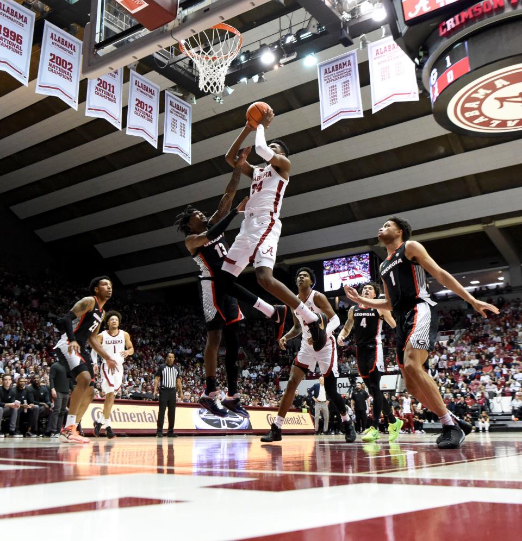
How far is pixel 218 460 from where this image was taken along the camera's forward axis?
9.39ft

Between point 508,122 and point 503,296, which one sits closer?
point 508,122

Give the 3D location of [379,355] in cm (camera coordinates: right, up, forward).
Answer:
(159, -114, 705)

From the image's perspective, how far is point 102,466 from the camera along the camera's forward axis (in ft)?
8.17

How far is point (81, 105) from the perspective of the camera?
67.9 feet

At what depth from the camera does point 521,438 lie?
8.10 metres

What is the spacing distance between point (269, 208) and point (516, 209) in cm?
2138

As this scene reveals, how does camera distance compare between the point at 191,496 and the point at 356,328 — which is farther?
the point at 356,328

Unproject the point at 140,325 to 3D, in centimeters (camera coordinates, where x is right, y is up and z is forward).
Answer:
(-635, -290, 2759)

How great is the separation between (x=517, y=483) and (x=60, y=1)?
537 inches

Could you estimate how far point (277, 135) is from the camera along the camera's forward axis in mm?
21891

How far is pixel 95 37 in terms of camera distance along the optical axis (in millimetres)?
7453

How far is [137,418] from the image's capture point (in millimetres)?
11406

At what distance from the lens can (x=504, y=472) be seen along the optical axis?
208 centimetres

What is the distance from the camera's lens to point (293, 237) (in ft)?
89.4

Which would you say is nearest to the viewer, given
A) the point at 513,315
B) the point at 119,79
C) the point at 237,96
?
the point at 119,79

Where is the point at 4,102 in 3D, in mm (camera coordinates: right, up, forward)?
(-9809, 6418, 20125)

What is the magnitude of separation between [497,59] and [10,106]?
61.8 ft

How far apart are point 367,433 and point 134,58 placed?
18.9 ft

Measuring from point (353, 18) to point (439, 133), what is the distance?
9.60 meters

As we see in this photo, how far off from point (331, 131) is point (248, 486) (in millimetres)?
21240

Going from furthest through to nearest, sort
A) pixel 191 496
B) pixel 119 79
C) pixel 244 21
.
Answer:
pixel 244 21
pixel 119 79
pixel 191 496

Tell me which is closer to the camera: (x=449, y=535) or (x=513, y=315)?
(x=449, y=535)
